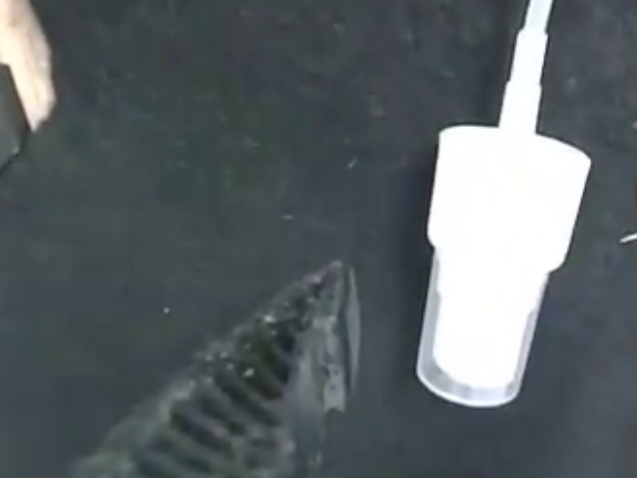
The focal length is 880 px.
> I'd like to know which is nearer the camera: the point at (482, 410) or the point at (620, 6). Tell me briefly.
Should be the point at (620, 6).
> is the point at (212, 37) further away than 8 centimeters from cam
yes
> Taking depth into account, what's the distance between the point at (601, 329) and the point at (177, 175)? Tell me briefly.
I get 7.8 centimeters.
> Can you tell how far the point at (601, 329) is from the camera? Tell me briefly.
Its depth is about 15.2 centimeters.
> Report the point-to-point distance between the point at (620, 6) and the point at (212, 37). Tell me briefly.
I get 6.5 centimeters.
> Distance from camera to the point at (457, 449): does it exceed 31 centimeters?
no
